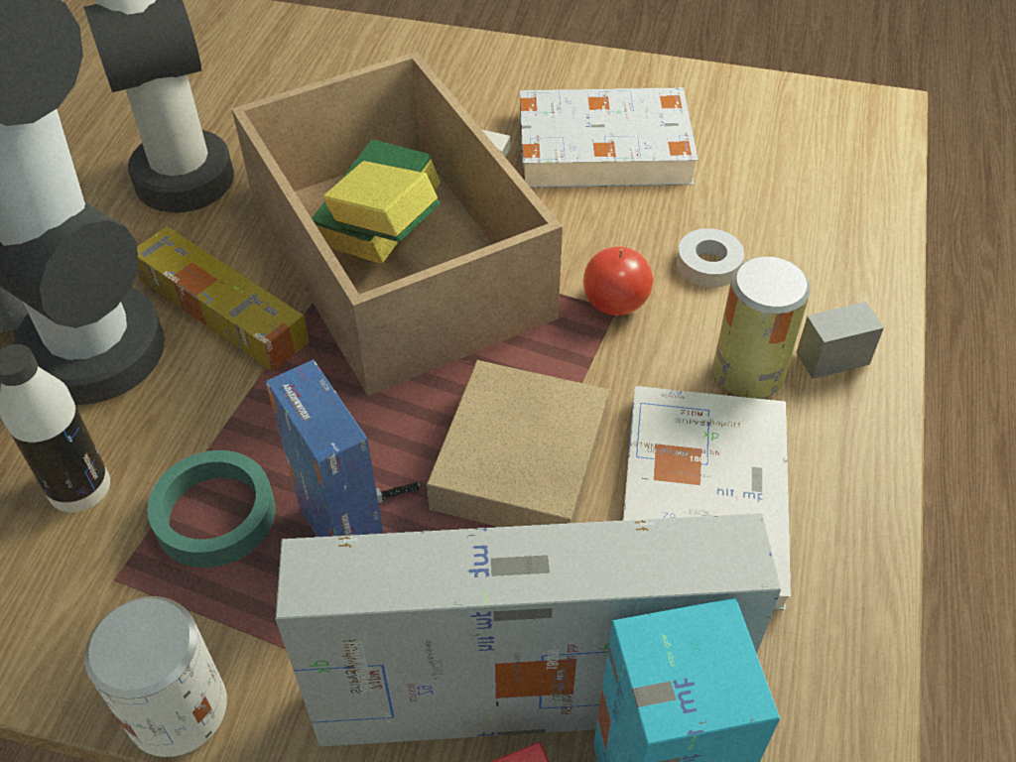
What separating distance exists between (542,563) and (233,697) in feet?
0.988

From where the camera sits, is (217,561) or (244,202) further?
(244,202)

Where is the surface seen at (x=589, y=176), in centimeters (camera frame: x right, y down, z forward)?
(8.7, -21.9, 119.0)

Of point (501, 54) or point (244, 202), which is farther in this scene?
point (501, 54)

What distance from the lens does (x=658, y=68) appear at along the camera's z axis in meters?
1.334

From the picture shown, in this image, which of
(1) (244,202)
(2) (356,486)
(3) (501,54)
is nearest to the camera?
(2) (356,486)

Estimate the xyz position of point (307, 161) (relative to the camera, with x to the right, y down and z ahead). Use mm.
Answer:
(-211, -230, 1169)

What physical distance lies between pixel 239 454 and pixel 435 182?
0.348m

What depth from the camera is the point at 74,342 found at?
98.3cm

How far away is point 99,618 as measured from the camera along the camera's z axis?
876 millimetres

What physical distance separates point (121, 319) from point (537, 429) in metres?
0.394

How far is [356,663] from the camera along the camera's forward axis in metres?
0.709

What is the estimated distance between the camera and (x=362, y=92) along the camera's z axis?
1142mm

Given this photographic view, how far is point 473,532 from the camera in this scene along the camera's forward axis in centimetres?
69.4

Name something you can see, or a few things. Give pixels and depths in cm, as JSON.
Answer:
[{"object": "bottle", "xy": [50, 433], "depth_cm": 86.0}, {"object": "box", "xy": [221, 299], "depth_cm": 104.0}]

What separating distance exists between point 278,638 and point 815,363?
52.8cm

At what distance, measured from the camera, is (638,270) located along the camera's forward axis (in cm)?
103.8

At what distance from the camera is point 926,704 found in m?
1.784
